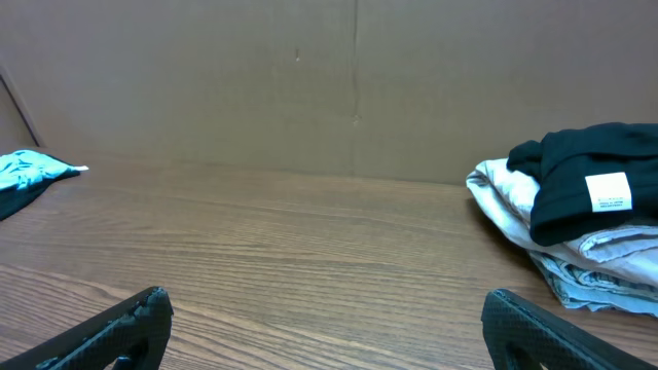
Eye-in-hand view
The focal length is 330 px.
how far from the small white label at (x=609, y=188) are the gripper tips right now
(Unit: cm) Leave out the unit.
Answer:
29.9
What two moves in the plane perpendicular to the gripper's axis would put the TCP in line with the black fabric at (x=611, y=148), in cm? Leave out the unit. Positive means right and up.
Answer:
+28.7, -3.5
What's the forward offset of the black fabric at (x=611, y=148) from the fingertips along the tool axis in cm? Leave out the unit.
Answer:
24.9
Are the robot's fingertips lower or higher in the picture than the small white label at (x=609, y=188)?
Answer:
lower
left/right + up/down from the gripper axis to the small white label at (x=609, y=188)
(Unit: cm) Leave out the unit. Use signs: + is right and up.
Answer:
+23.5, -4.7
